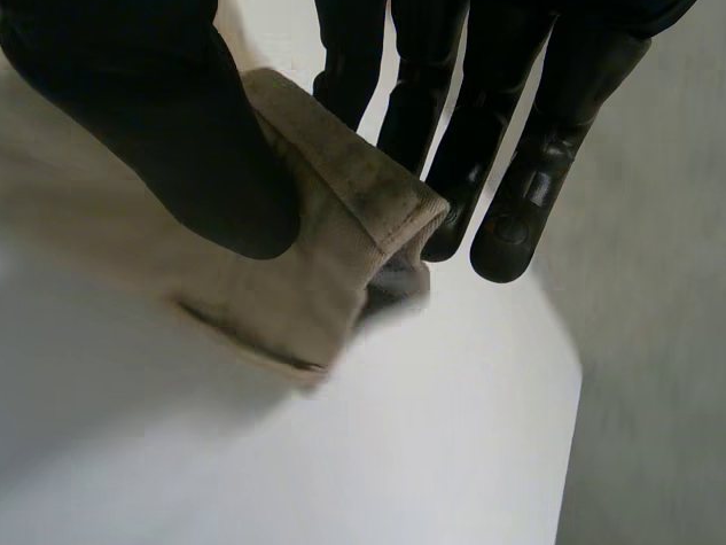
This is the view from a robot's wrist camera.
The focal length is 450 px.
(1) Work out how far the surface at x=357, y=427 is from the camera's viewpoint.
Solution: Around 28.7 cm
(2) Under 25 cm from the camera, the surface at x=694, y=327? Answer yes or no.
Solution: No
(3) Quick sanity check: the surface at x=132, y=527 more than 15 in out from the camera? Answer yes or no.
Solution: No
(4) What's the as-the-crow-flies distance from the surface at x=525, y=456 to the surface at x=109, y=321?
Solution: Around 40.5 cm
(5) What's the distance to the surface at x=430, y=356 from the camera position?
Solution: Around 38.1 cm
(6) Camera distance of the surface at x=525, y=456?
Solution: Around 44.9 cm
